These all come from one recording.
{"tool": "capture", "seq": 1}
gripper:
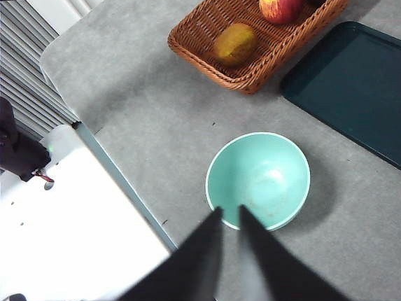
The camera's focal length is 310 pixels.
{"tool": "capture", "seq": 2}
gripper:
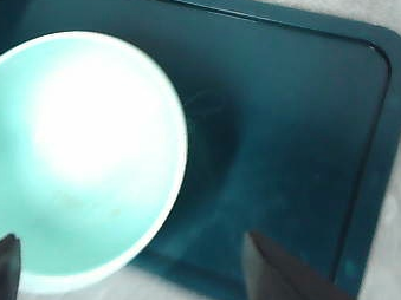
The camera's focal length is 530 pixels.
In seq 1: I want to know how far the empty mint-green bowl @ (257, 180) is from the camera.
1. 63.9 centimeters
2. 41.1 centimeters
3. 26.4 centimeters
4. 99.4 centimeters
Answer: 2
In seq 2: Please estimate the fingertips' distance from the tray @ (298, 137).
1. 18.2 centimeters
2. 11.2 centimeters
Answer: 1
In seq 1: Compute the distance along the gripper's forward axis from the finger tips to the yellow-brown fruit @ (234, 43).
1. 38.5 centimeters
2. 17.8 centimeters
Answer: 1
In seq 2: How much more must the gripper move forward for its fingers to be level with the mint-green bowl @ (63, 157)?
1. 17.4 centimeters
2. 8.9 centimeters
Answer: 1
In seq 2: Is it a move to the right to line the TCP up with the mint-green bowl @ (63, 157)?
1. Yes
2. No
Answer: 2
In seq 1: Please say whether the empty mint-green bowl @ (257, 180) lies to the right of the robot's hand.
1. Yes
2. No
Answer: 1
